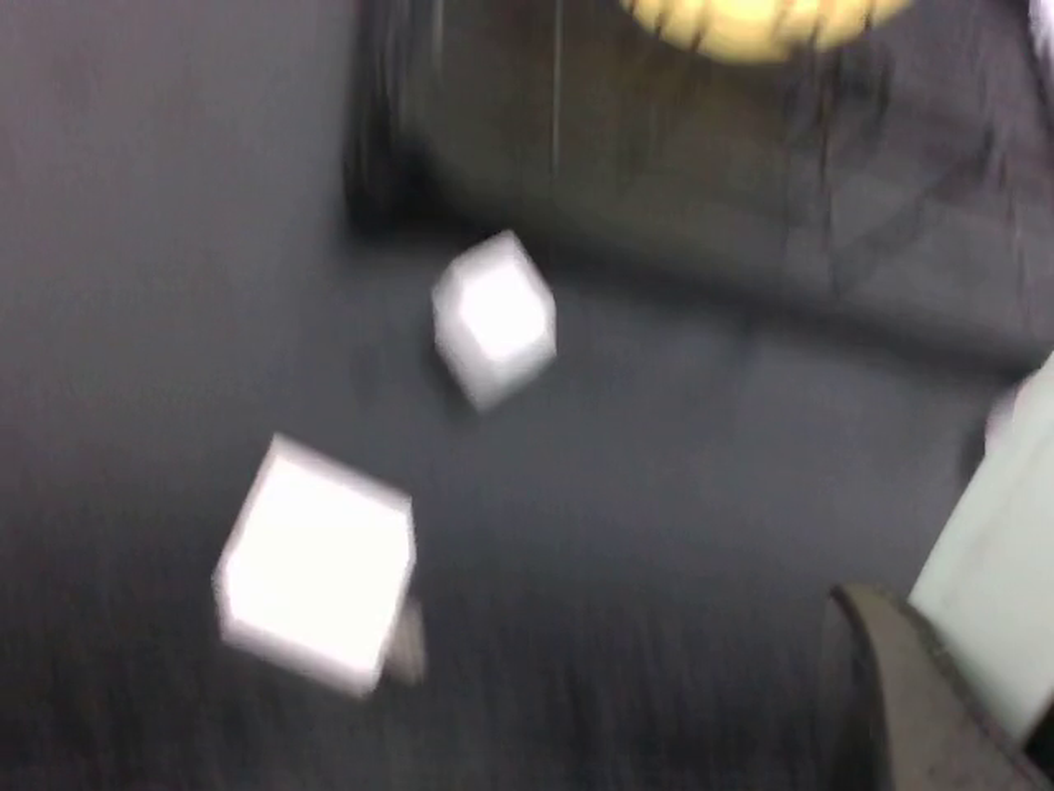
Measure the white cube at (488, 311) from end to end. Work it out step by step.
Actual size ≈ 6.4 cm
Endpoints: (455, 259), (529, 377)
Size in the image = √((529 - 455)² + (377 - 259)²) = 139 px
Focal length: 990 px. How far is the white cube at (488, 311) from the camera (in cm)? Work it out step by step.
Distance from the camera = focal length × actual size / size in the image = 990 × 6.4 / 139 = 45.6 cm
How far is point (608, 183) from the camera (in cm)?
49.1
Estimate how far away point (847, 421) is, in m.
0.514
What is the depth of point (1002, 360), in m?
0.565
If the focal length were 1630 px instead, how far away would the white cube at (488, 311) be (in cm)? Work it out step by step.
Distance from the camera = focal length × actual size / size in the image = 1630 × 6.4 / 139 = 75.1 cm
